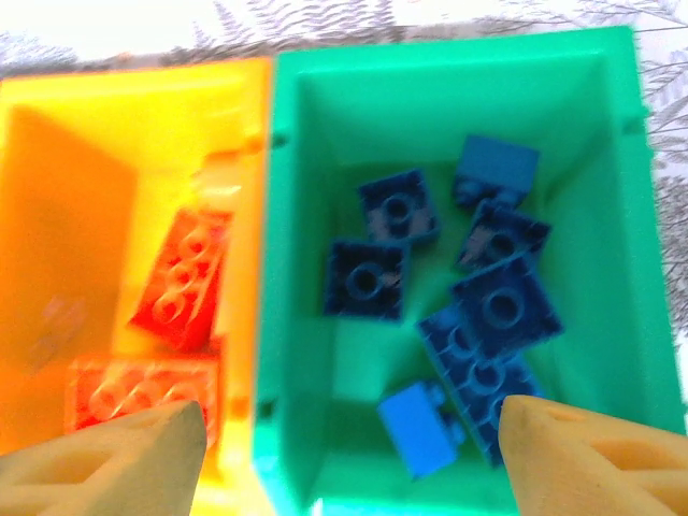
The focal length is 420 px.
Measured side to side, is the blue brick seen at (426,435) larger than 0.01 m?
yes
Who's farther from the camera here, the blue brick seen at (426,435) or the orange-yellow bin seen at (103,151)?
orange-yellow bin
